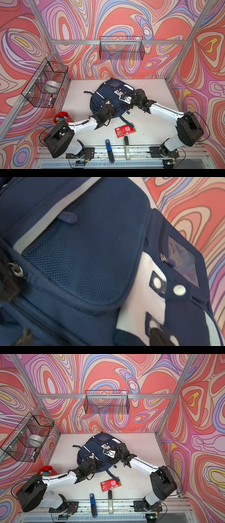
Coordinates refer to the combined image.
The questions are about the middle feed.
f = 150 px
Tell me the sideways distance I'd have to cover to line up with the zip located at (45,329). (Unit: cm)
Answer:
left 4.6
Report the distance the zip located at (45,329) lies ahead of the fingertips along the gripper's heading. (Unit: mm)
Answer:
28
